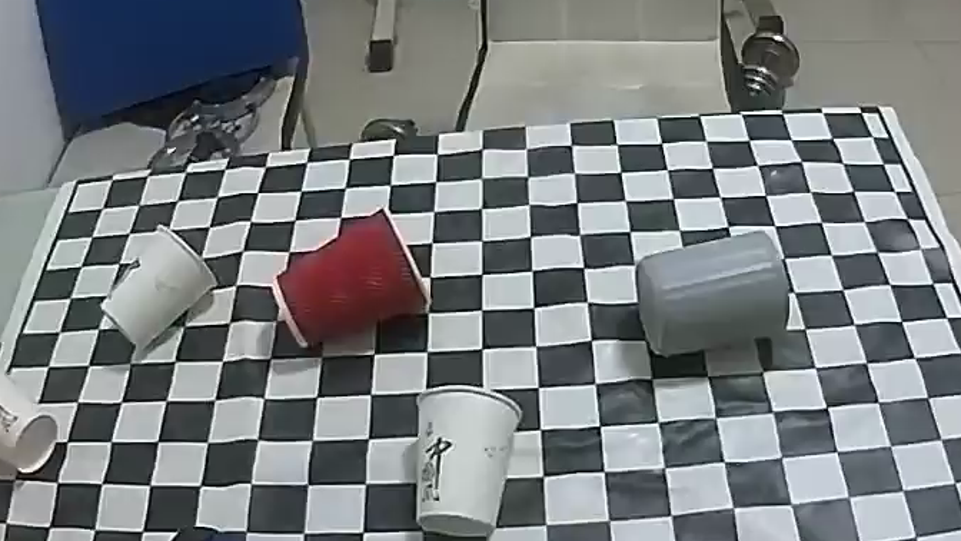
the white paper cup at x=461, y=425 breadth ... 2.4 inches
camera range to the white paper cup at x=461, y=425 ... 23.2 inches
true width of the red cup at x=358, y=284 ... 3.0 inches
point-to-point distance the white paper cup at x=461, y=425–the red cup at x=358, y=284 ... 6.2 inches
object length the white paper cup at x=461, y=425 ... 4.0 inches
